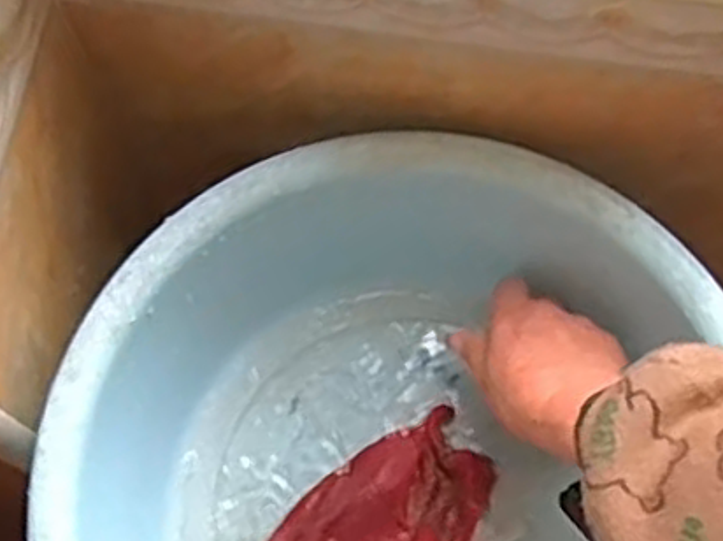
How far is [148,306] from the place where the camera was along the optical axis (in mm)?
568

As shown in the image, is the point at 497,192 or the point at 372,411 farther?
the point at 372,411

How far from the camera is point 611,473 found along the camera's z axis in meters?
0.455

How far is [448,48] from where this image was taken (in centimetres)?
53.5

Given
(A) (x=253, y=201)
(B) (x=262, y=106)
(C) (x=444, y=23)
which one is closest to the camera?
(C) (x=444, y=23)

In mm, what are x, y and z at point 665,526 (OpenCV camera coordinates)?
(123, 103, 434)

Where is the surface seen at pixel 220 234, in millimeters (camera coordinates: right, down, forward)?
(-78, -20, 578)

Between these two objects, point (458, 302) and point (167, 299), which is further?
point (458, 302)

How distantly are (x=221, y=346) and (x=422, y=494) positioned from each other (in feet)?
0.498

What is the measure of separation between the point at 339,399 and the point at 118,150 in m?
0.212

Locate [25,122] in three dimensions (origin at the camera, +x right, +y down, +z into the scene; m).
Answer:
(-0.174, -0.077, 0.535)

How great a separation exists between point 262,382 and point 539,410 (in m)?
0.199

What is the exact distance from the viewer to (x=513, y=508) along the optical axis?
0.646m

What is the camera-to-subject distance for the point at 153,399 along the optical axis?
24.95 inches

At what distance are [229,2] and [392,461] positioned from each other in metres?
0.295

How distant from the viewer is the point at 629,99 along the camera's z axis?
0.548 meters

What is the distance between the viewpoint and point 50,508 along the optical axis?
0.526m

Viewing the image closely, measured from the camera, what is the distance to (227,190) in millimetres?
575

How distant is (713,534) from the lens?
410 millimetres

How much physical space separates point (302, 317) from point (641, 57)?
264 mm

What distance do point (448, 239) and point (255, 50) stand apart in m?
0.162

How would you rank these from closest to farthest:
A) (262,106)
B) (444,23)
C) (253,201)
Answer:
(444,23) < (253,201) < (262,106)
